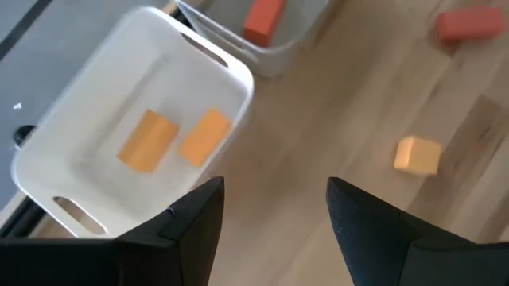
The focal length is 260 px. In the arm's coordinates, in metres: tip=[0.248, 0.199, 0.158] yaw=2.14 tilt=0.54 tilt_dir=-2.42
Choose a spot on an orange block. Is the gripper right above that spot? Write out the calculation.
Orange block: at (266, 12)
Where the gripper would land: (281, 191)
Gap right in the image ≈ -0.012 m
Gap up in the image ≈ 0.188 m
Image right, in the arm's axes = (cos(yaw), sin(yaw)) = (cos(2.14), sin(2.14)) = (-0.539, 0.842)
Image up, in the arm's axes = (-sin(yaw), cos(yaw)) = (-0.842, -0.539)
Move = gap right × image right + gap up × image up = -0.012 × (-0.539, 0.842) + 0.188 × (-0.842, -0.539) = (-0.152, -0.111) m
Target = tip + move = (0.248, 0.199) + (-0.152, -0.111) = (0.096, 0.088) m
Length of the move = √((-0.152)² + (-0.111)²) = 0.188 m
Lined up (within 0.02 m)? 0.188 ≥ 0.02, so no
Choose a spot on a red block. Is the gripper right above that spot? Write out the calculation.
Red block: at (472, 23)
Where the gripper would land: (281, 191)
Gap right in the image ≈ 0.208 m
Gap up in the image ≈ 0.176 m
Image right, in the arm's axes = (cos(yaw), sin(yaw)) = (cos(2.14), sin(2.14)) = (-0.539, 0.842)
Image up, in the arm's axes = (-sin(yaw), cos(yaw)) = (-0.842, -0.539)
Move = gap right × image right + gap up × image up = 0.208 × (-0.539, 0.842) + 0.176 × (-0.842, -0.539) = (-0.260, 0.080) m
Target = tip + move = (0.248, 0.199) + (-0.260, 0.080) = (-0.012, 0.279) m
Length of the move = √((-0.260)² + 0.080²) = 0.272 m
Lined up (within 0.02 m)? 0.272 ≥ 0.02, so no
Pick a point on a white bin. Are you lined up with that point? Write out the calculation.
White bin: at (147, 71)
Where the gripper would land: (281, 191)
Gap right in the image ≈ -0.149 m
Gap up in the image ≈ 0.135 m
Image right, in the arm's axes = (cos(yaw), sin(yaw)) = (cos(2.14), sin(2.14)) = (-0.539, 0.842)
Image up, in the arm's axes = (-sin(yaw), cos(yaw)) = (-0.842, -0.539)
Move = gap right × image right + gap up × image up = -0.149 × (-0.539, 0.842) + 0.135 × (-0.842, -0.539) = (-0.033, -0.198) m
Target = tip + move = (0.248, 0.199) + (-0.033, -0.198) = (0.215, 0.001) m
Length of the move = √((-0.033)² + (-0.198)²) = 0.201 m
Lined up (within 0.02 m)? 0.201 ≥ 0.02, so no
